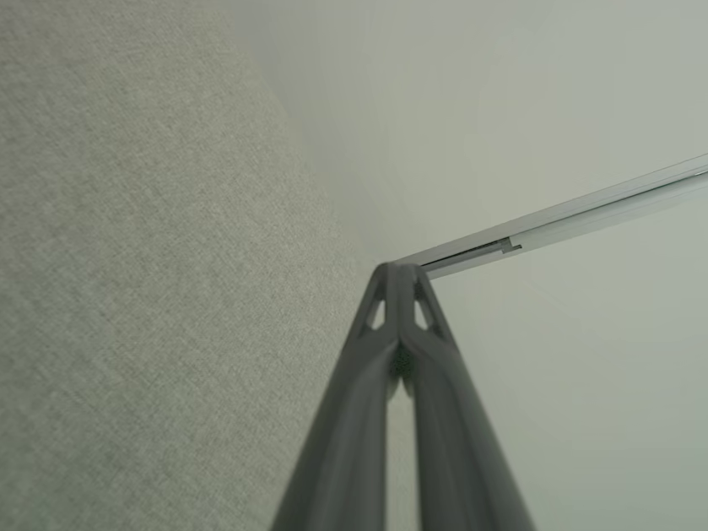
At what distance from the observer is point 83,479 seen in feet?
0.50

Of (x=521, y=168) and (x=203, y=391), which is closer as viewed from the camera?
(x=203, y=391)

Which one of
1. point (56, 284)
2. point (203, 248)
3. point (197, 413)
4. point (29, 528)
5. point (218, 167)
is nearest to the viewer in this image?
point (29, 528)

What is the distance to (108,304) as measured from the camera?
178 mm

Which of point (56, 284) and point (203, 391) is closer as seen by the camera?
point (56, 284)

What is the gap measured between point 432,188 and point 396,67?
0.583 feet

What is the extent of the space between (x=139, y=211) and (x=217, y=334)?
0.07 metres

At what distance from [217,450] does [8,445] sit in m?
0.08

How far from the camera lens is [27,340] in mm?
152

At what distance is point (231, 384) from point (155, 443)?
0.04 m

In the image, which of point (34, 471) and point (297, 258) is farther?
point (297, 258)

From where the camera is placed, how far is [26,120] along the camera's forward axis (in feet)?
0.57

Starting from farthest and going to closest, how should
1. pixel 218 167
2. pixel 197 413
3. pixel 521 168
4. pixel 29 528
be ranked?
pixel 521 168 → pixel 218 167 → pixel 197 413 → pixel 29 528

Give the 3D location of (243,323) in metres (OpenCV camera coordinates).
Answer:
(-0.059, 0.031, 0.235)

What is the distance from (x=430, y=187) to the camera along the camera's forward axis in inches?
24.08

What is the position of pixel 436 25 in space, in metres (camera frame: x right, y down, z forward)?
(0.104, -0.305, 0.500)

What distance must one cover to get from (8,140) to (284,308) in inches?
6.07

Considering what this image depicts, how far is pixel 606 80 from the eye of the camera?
0.48 m

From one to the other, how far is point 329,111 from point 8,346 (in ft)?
1.69

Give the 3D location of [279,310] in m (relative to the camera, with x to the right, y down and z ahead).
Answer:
(-0.045, 0.027, 0.265)

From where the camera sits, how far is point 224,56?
31.6cm

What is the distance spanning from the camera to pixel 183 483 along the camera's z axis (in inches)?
7.08

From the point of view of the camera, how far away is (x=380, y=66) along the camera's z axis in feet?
1.77
